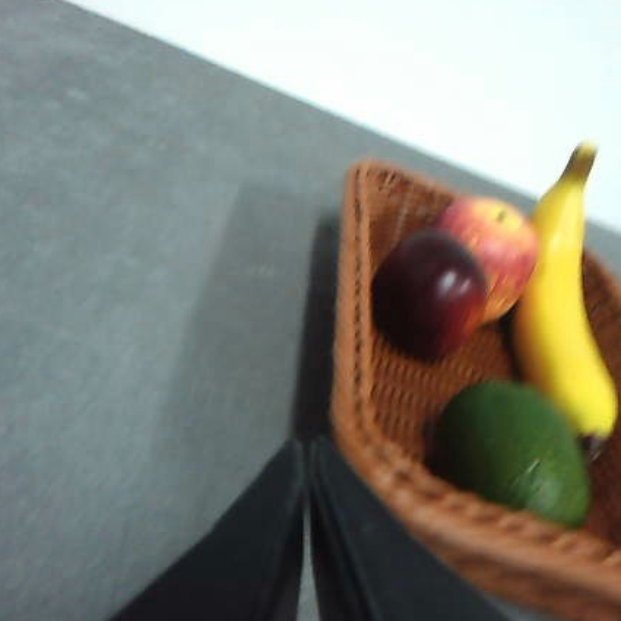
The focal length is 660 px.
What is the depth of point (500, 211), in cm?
40.3
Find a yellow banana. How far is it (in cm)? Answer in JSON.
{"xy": [563, 314], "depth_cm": 38.5}
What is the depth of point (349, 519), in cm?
9.1
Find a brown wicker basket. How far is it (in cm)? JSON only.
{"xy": [442, 525], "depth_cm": 21.6}
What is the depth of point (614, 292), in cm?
42.2
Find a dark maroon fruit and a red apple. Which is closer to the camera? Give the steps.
Dark maroon fruit: at (430, 292), depth ≈ 34.3 cm
Red apple: at (493, 241), depth ≈ 38.5 cm
Depths: 34.3 < 38.5
Answer: dark maroon fruit
